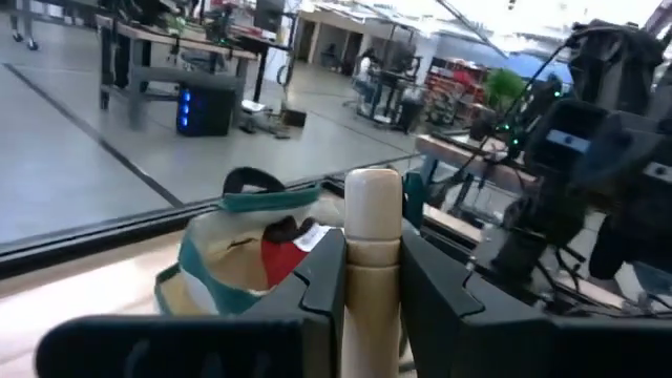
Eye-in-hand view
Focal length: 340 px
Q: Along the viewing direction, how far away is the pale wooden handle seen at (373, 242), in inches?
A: 3.6 inches
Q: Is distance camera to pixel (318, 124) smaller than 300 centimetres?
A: nope
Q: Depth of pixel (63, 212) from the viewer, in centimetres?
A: 174.5 centimetres
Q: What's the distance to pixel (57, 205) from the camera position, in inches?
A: 70.3 inches
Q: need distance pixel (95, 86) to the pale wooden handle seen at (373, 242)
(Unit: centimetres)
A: 471.6 centimetres
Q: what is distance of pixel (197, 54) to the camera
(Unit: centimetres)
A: 357.8 centimetres
